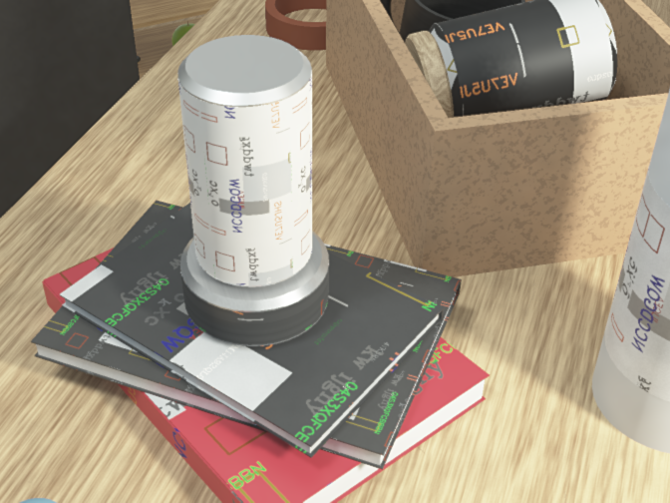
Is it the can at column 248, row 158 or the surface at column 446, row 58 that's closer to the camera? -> can at column 248, row 158
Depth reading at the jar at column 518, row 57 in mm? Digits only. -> 644
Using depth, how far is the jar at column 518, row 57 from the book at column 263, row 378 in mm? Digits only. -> 278
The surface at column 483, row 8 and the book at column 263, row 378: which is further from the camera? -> surface at column 483, row 8
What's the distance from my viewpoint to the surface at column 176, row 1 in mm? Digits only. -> 2041
